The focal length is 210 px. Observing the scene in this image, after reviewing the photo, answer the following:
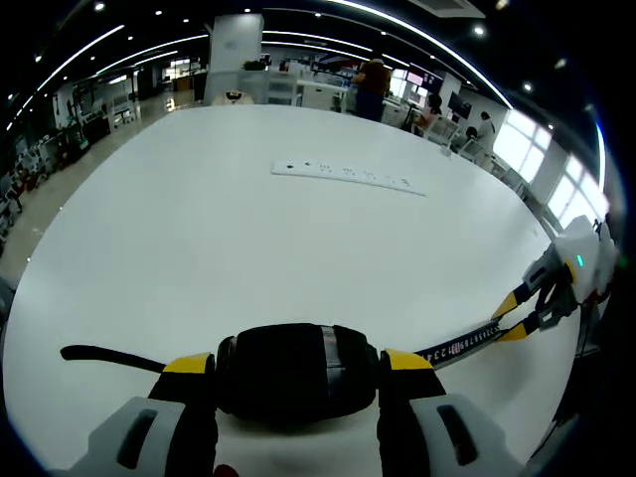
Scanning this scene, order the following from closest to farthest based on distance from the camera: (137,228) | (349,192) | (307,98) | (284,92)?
(137,228) < (349,192) < (284,92) < (307,98)

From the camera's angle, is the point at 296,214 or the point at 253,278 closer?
the point at 253,278

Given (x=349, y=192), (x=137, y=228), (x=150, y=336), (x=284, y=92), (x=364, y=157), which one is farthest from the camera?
(x=284, y=92)

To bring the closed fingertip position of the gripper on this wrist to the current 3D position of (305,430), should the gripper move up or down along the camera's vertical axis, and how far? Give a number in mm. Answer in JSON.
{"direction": "down", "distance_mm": 68}

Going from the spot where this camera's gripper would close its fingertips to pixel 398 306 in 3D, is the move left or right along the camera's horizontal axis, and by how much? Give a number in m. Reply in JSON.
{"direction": "right", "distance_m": 0.089}

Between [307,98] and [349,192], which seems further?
[307,98]

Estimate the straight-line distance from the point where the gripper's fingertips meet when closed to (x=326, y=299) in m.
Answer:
0.071

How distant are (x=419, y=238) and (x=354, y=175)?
0.162 m

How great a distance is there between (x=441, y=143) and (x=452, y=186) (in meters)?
2.476

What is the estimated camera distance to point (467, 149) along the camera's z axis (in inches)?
83.25

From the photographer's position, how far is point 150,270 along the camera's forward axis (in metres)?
0.167

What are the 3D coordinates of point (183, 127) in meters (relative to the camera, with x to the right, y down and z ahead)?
(-0.339, -0.343, 0.438)

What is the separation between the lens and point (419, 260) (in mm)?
235

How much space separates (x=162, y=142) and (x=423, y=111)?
297.2 cm

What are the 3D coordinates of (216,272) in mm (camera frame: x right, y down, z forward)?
(-83, 20, 182)

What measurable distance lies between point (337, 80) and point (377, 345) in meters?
5.081

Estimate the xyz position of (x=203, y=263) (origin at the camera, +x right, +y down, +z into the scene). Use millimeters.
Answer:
(-98, 12, 185)

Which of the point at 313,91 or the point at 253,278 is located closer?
the point at 253,278

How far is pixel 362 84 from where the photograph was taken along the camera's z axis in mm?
1906

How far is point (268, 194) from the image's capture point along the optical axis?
0.271 m

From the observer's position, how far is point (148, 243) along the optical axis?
187 millimetres

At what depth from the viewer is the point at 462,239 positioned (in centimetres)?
29.0

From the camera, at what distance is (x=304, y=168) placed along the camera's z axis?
33.4cm

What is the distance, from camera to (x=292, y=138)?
42.7 centimetres

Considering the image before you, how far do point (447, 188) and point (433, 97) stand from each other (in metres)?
2.723

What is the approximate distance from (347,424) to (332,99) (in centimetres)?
303.9

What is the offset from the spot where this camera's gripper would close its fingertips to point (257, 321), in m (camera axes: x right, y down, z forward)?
(-0.042, -0.002, 0.044)
